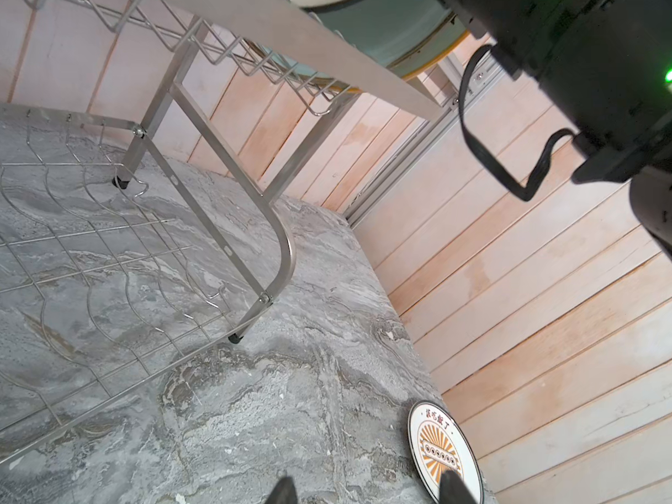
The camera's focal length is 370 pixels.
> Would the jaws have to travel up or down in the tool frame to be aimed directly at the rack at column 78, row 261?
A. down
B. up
A.
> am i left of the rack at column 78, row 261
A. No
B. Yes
A.
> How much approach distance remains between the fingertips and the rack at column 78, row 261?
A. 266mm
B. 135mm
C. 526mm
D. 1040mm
A.
